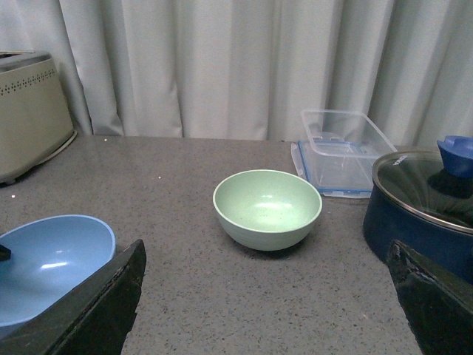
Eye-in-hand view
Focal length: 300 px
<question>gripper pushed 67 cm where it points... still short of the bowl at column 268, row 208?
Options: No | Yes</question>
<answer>No</answer>
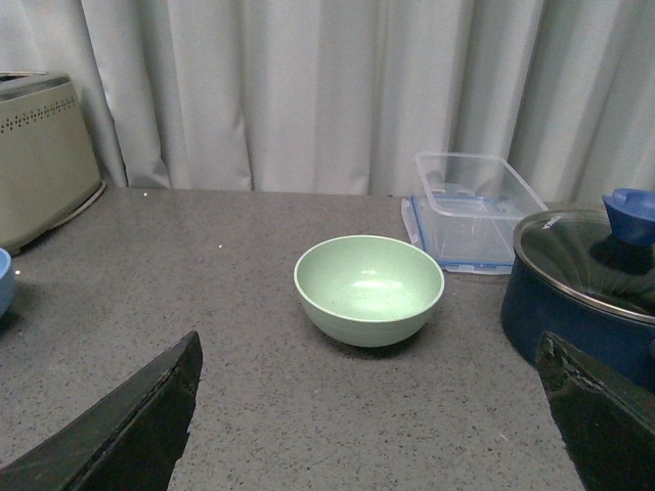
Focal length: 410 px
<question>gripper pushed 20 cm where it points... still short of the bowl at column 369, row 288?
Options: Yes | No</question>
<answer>Yes</answer>
